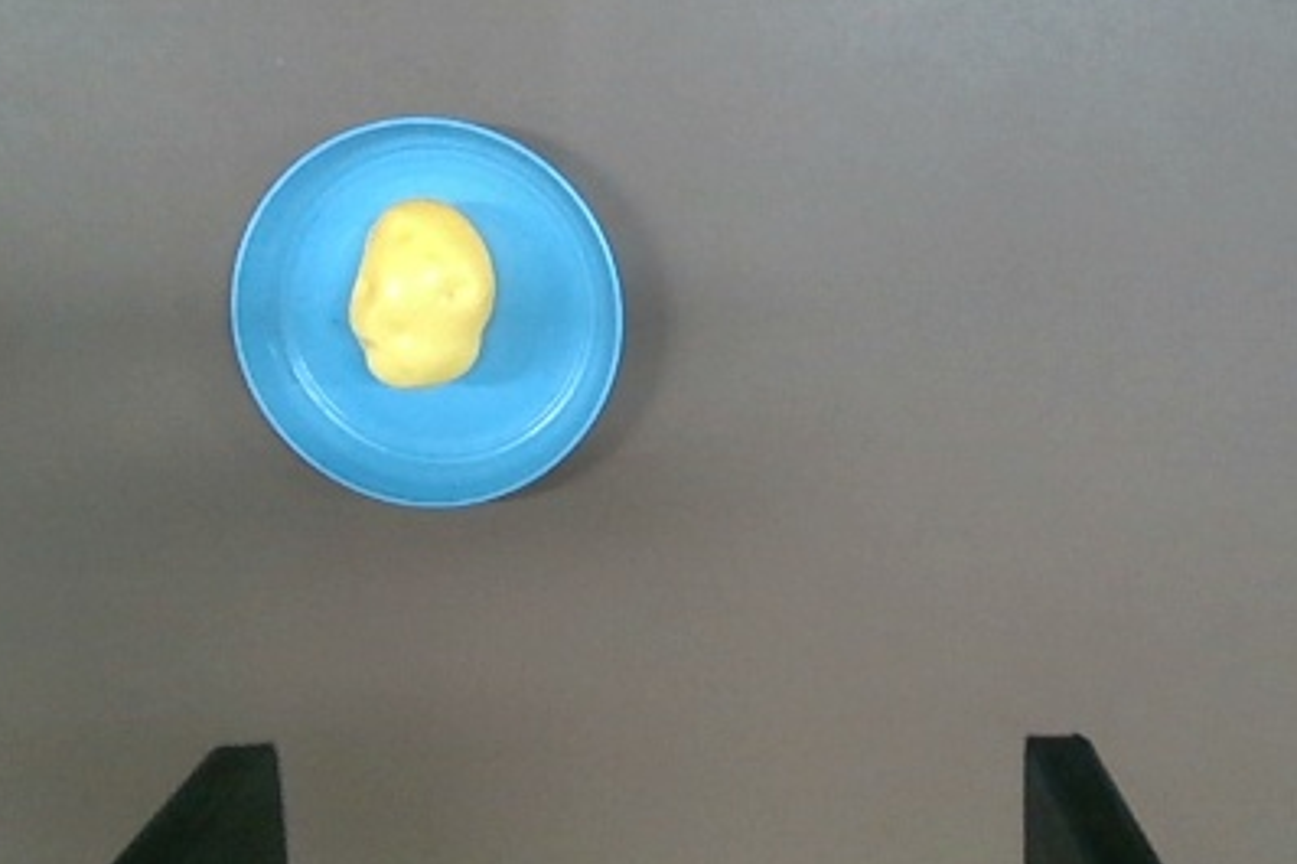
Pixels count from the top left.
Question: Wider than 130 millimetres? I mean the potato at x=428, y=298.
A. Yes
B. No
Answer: B

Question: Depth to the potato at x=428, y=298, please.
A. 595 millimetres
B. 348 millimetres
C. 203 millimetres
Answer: A

